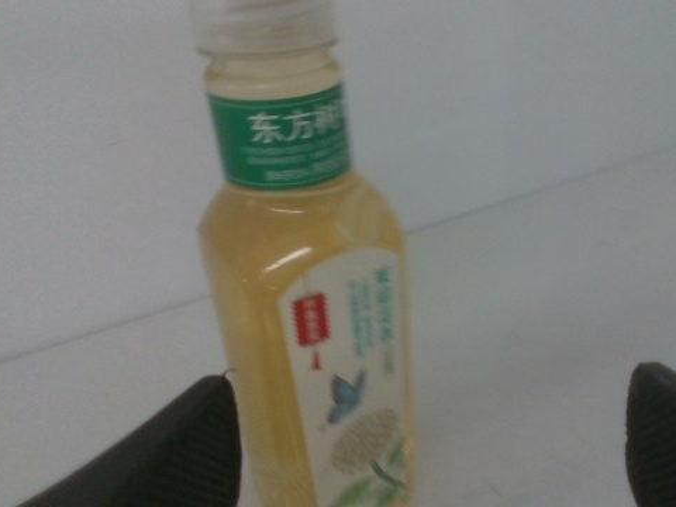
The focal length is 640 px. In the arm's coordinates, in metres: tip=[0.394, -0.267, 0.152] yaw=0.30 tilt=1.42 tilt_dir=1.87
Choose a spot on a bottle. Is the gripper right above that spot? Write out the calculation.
Bottle: pixel (302, 238)
Where the gripper would land: below the picture
Offset right in the picture ~ -0.035 m
Offset up in the picture ~ 0.073 m
Picture right, in the arm's axes = (cos(yaw), sin(yaw)) = (cos(0.30), sin(0.30)) = (0.955, 0.296)
Picture up, in the arm's axes = (-sin(yaw), cos(yaw)) = (-0.296, 0.955)
Move = offset right * picture right + offset up * picture up = -0.035 * (0.955, 0.296) + 0.073 * (-0.296, 0.955) = (-0.055, 0.059) m
Target = tip + move = (0.394, -0.267) + (-0.055, 0.059) = (0.339, -0.208) m
Distance to move = sqrt((-0.055)**2 + 0.059**2) = 0.081 m
Lined up (within 0.02 m)? 0.081 >= 0.02, so no
